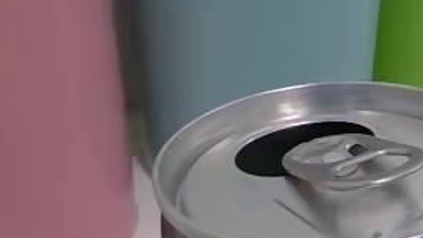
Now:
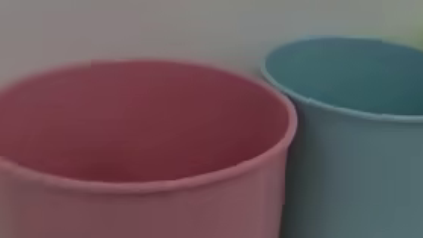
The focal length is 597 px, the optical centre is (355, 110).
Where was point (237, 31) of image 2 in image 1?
out of view
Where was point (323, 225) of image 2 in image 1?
out of view
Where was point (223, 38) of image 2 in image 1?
out of view
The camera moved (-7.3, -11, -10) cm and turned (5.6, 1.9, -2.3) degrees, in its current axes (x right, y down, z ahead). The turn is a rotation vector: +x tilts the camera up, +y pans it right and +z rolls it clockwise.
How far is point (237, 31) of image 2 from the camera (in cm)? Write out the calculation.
Same point in image 1: out of view, so can't triangulate
Estimated depth ~ 45.1 cm
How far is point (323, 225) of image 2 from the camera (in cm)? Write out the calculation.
Same point in image 1: out of view, so can't triangulate
Estimated depth ~ 39.1 cm
